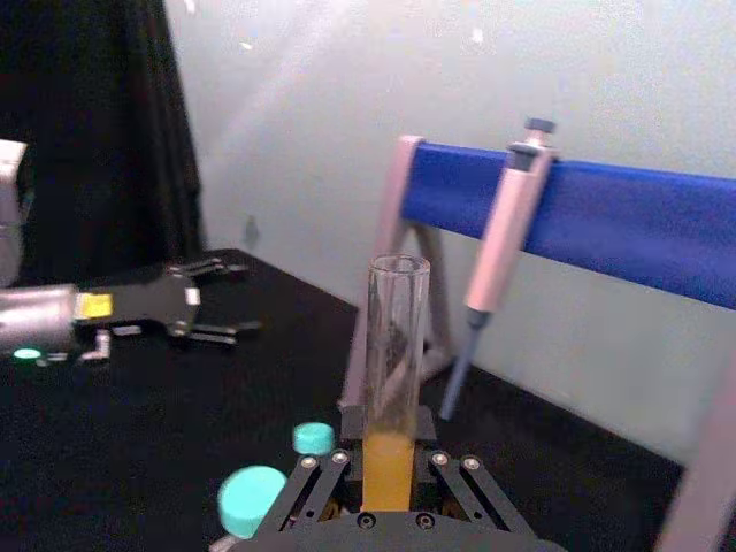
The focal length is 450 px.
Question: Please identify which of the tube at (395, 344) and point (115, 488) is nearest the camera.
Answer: The tube at (395, 344), it seems.

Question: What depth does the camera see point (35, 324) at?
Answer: That's 36 centimetres.

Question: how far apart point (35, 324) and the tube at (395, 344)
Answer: Estimated: 36 centimetres.

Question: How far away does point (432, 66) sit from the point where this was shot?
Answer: Point (432, 66) sits about 49 centimetres away.

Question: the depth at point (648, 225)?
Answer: Maybe 27 centimetres.

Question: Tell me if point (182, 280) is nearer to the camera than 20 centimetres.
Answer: No

